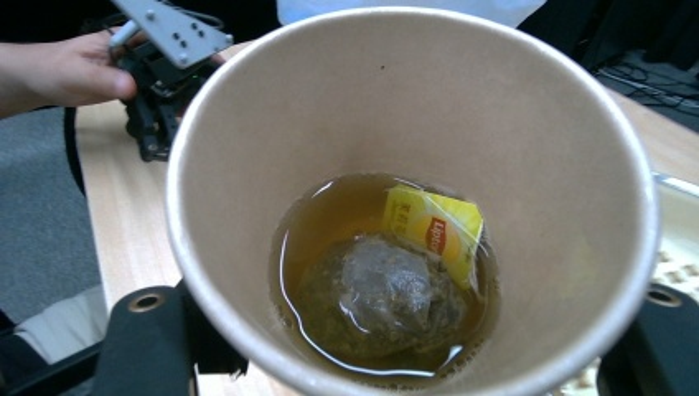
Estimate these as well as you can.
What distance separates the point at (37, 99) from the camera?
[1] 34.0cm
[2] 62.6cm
1
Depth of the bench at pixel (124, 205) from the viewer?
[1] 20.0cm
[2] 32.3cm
2
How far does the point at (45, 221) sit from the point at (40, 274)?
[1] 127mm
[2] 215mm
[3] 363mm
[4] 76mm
2
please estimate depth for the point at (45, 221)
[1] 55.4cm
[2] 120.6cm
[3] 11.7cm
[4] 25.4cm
2
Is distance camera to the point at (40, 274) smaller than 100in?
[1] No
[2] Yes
2
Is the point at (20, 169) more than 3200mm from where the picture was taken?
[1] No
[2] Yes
1
